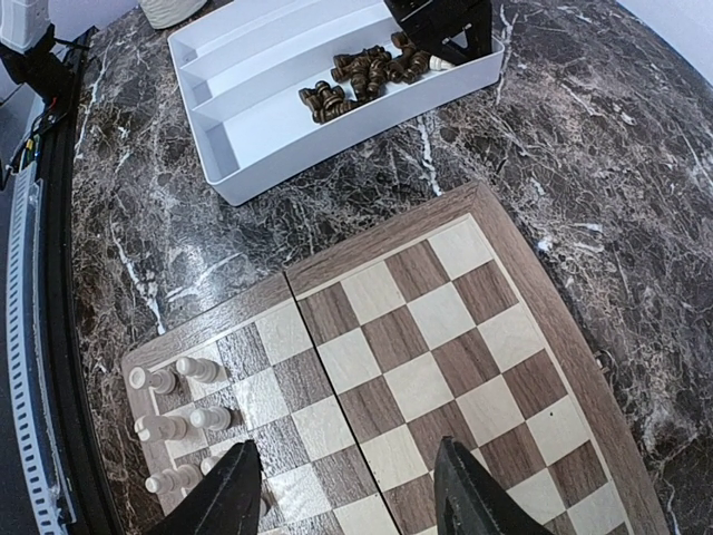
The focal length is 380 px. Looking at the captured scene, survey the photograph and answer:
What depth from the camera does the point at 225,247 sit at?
285 mm

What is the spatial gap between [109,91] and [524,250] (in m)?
0.53

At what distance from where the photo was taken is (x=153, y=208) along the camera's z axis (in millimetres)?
316

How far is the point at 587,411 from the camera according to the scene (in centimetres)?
17.6

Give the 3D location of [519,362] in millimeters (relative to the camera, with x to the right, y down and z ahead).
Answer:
(97, 53, 195)

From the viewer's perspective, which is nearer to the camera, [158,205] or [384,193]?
[384,193]

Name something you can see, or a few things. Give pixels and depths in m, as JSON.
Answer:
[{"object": "board", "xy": [436, 334], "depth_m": 0.209}]

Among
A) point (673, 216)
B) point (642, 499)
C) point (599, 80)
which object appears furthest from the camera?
point (599, 80)

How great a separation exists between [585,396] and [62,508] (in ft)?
1.36

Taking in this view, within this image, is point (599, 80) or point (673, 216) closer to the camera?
point (673, 216)

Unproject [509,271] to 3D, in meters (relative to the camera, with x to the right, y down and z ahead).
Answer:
(0.097, 0.002, 0.213)

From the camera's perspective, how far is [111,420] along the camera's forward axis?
0.25 meters

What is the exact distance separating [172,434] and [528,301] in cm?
22.9

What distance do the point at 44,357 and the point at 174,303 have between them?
172 mm

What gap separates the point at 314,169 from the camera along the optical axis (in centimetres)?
29.4

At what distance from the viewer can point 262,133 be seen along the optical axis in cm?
31.5

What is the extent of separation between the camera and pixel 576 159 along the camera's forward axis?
256 millimetres

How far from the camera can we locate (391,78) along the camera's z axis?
0.30 metres
